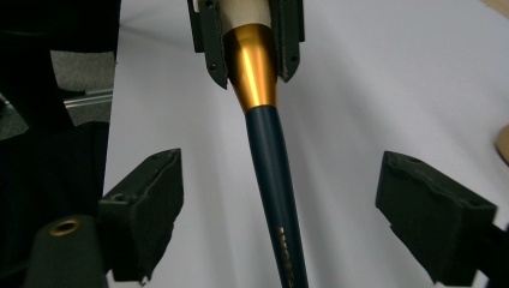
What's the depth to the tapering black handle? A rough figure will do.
11 cm
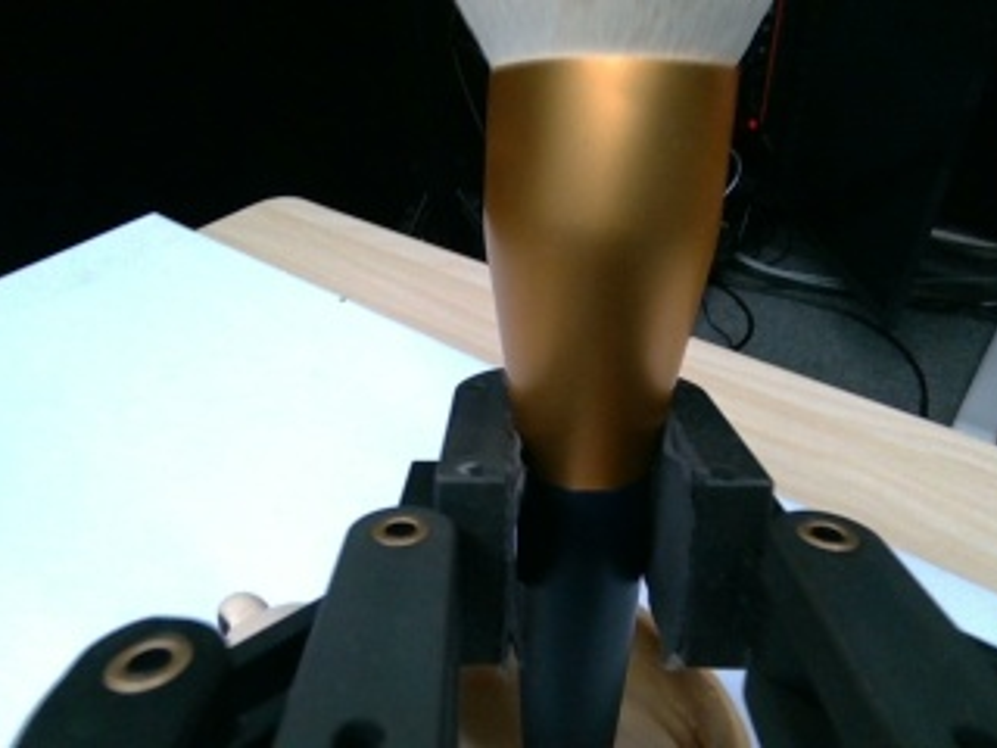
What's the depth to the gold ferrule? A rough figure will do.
6 cm
